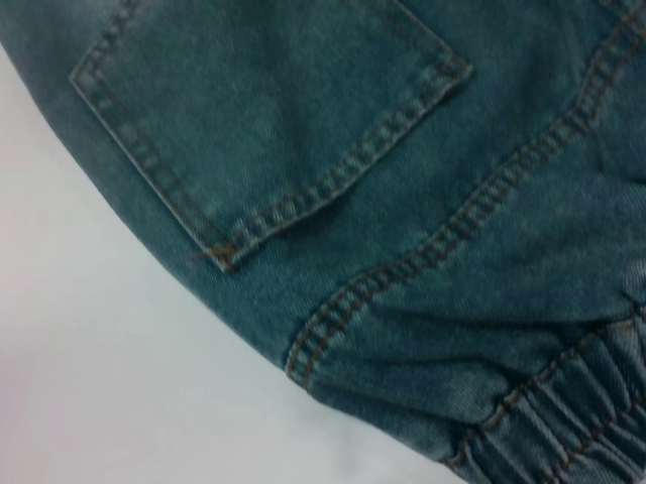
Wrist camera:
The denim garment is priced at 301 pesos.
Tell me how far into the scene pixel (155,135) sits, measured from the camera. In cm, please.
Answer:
23.9 cm
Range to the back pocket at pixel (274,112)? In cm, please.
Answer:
23.2 cm
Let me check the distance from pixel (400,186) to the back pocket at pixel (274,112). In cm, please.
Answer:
5.6 cm
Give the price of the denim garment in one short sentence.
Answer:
The denim garment costs 301 pesos.
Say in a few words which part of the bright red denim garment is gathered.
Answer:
The denim is blue, not red; its edge is gathered.
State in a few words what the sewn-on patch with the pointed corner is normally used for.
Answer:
Holding small personal items
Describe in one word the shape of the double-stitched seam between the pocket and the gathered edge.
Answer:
Curved
